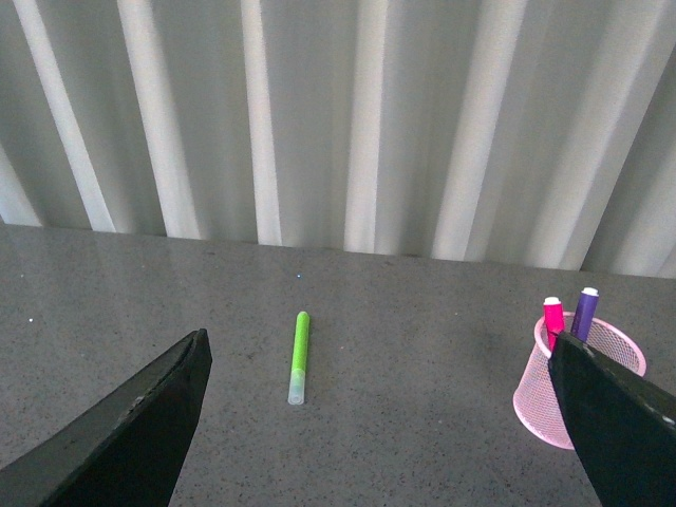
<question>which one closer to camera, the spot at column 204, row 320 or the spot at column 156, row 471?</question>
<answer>the spot at column 156, row 471</answer>
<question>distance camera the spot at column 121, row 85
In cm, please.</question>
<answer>60.8 centimetres</answer>
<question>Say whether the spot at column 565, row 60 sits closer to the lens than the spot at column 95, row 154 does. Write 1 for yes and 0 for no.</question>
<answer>1</answer>
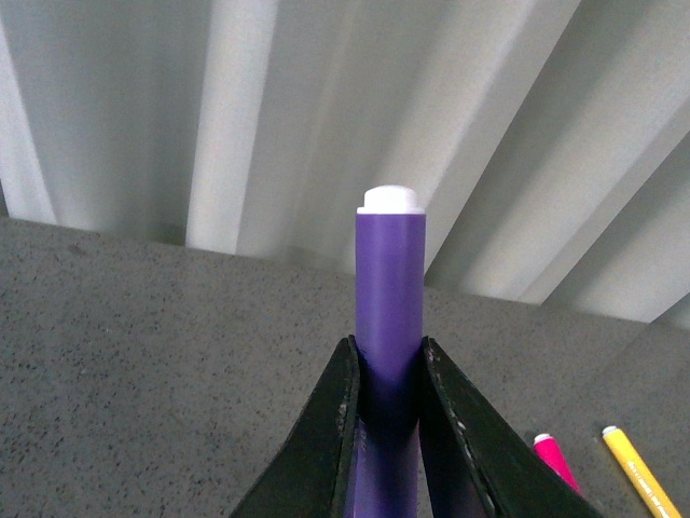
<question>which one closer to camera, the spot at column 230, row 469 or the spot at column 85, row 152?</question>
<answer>the spot at column 230, row 469</answer>
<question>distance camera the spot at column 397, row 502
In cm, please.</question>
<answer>9.1 centimetres</answer>
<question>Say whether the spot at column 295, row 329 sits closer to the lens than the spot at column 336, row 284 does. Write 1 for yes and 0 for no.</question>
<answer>1</answer>
